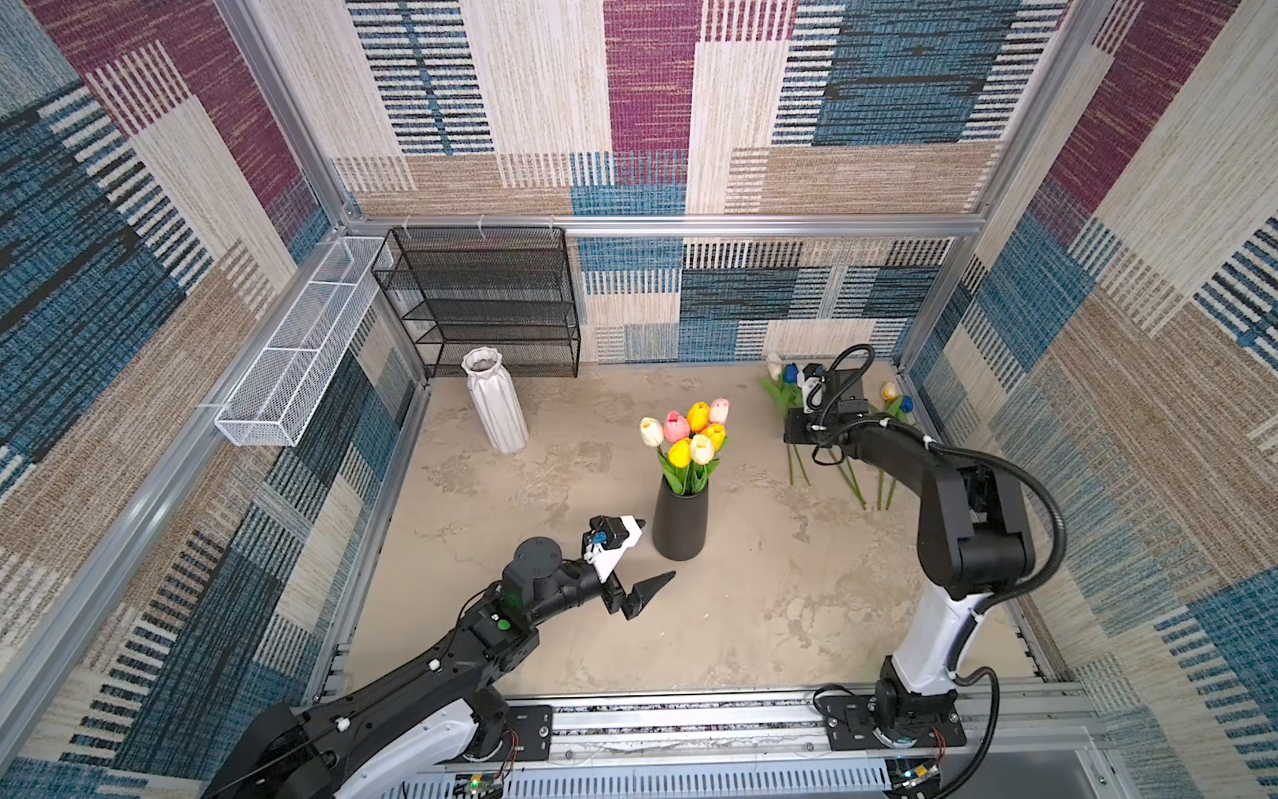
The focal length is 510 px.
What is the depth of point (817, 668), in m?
0.808
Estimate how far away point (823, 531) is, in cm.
96.2
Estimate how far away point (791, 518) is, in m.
0.978
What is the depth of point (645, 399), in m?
1.175
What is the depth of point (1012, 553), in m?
0.522
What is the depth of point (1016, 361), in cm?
91.5
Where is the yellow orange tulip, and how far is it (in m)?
(698, 413), 0.722 m
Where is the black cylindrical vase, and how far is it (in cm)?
(685, 517), 88.6 cm
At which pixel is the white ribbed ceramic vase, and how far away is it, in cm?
(514, 434), 104.3 cm
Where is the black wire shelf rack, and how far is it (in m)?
(526, 316), 1.173 m
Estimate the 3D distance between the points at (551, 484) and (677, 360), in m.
0.461
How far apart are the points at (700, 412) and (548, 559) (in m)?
0.288
